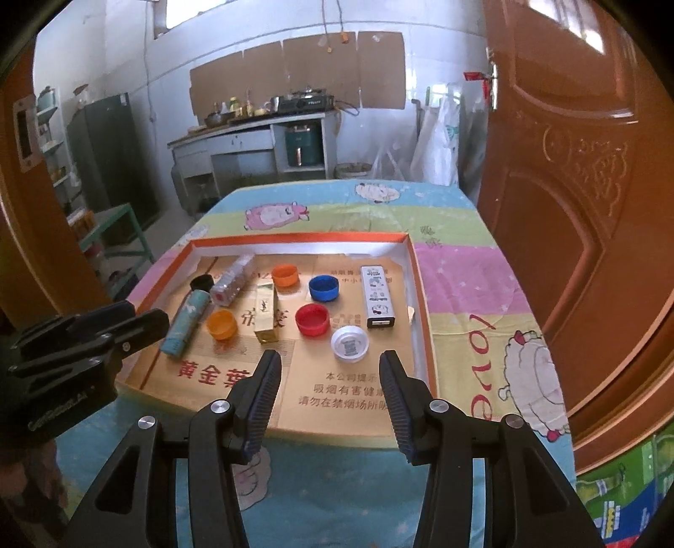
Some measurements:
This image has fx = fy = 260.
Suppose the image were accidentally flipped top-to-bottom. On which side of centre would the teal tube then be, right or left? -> Left.
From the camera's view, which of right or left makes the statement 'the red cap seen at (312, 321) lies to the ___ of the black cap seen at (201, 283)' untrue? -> Left.
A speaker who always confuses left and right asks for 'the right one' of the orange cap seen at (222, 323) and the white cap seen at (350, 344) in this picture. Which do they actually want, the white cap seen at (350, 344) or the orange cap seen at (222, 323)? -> The orange cap.
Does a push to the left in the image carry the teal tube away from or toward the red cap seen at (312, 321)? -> Away from.
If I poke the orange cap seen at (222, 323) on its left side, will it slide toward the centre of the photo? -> Yes.
